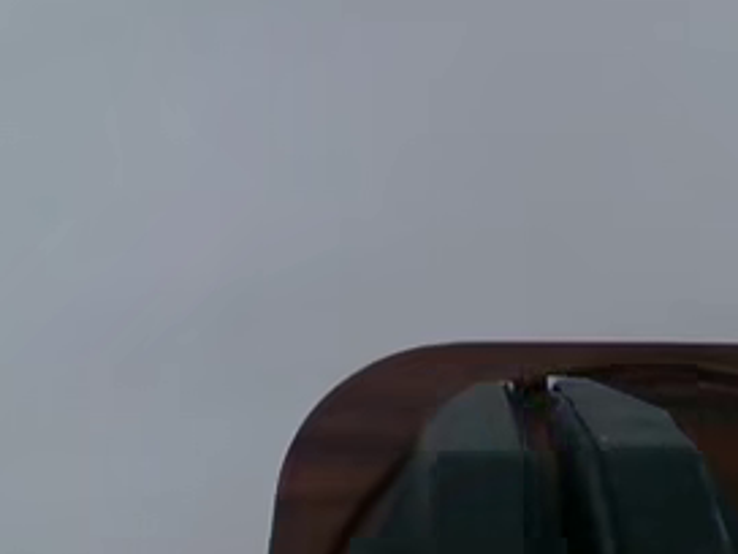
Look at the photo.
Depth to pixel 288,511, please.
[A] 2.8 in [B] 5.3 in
[B] 5.3 in

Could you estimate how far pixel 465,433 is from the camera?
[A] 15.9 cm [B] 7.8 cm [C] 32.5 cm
[B] 7.8 cm

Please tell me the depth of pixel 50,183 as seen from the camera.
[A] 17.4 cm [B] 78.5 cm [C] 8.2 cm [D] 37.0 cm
[A] 17.4 cm

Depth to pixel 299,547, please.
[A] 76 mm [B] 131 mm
[B] 131 mm

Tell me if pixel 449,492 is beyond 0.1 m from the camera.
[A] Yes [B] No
[B] No

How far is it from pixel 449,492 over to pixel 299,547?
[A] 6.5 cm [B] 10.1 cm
[A] 6.5 cm

